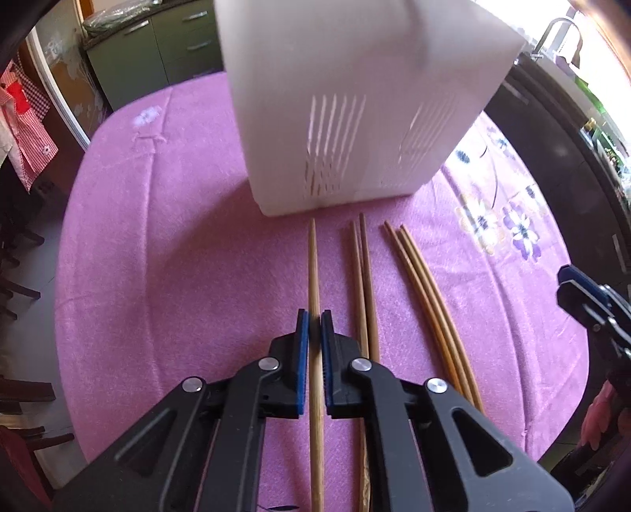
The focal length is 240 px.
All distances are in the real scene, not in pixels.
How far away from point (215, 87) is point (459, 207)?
30.8 centimetres

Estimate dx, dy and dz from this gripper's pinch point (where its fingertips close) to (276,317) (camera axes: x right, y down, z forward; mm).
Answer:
(-22, 2, 14)

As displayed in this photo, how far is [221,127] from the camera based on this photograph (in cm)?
20.0

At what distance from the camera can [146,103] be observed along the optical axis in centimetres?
21.9

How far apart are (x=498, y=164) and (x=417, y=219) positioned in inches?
7.20

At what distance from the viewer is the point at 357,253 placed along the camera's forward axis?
0.532 feet

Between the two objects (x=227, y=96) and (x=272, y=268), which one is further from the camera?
(x=227, y=96)

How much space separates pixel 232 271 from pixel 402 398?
0.411ft

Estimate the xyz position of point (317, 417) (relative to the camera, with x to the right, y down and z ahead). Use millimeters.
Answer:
(3, 90, 116)

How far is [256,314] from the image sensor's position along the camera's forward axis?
14.4cm

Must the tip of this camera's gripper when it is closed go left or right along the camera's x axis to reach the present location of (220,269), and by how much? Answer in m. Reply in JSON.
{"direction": "left", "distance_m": 0.061}

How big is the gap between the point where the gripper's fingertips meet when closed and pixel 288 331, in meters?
0.021

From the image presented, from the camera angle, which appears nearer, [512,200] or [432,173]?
[432,173]

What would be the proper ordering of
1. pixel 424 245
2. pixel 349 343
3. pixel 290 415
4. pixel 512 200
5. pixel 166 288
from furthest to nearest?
pixel 512 200, pixel 424 245, pixel 166 288, pixel 349 343, pixel 290 415

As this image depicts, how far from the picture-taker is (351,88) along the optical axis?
0.078 meters

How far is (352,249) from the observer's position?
164 millimetres

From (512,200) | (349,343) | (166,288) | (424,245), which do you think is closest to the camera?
(349,343)

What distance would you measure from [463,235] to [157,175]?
0.894ft

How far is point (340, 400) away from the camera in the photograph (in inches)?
2.69

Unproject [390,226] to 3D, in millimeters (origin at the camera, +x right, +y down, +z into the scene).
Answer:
(57, -23, 171)

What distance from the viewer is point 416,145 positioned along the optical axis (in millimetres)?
121

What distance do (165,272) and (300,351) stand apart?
11.7cm

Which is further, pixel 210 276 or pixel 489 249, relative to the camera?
pixel 489 249

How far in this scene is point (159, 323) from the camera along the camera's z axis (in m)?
0.135

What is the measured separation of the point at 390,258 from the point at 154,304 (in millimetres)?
168

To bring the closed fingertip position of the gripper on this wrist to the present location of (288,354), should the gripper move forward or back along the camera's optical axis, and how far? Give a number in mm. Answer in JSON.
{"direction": "back", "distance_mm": 38}

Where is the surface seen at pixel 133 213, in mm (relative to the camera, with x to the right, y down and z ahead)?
(-151, -38, 161)
